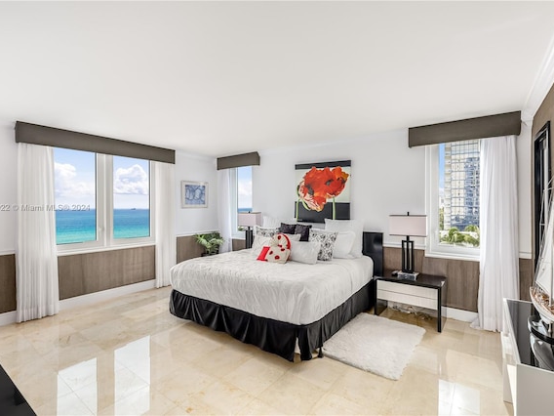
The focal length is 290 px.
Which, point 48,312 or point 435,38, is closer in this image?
point 435,38

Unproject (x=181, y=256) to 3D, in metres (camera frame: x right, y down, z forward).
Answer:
(-1.83, 0.93, 5.59)

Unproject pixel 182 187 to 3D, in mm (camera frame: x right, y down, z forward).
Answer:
(-1807, -386, 5590)

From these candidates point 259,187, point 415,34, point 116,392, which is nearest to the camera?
point 415,34

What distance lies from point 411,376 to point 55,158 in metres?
4.97

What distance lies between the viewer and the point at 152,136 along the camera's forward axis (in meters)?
4.28

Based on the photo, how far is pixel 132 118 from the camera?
3.45 m

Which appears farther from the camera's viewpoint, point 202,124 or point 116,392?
point 202,124

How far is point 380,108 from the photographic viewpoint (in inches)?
124

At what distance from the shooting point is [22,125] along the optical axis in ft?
11.7

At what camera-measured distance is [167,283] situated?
5.28 metres

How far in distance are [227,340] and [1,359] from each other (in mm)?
2089

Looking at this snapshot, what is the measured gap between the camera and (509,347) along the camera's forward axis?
6.82 feet

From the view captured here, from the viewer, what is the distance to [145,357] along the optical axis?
109 inches

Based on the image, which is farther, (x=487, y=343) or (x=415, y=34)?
(x=487, y=343)

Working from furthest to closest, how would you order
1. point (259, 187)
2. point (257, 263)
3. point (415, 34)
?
point (259, 187) > point (257, 263) > point (415, 34)

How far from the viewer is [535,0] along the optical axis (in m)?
1.50

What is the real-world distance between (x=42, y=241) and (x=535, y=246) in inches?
224

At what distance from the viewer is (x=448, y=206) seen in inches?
149

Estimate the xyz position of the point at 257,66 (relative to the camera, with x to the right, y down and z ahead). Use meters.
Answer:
(-0.15, -1.07, 2.20)

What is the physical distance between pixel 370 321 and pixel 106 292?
12.7 feet

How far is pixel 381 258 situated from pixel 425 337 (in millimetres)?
1212

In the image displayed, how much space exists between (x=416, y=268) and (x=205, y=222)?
4047 mm
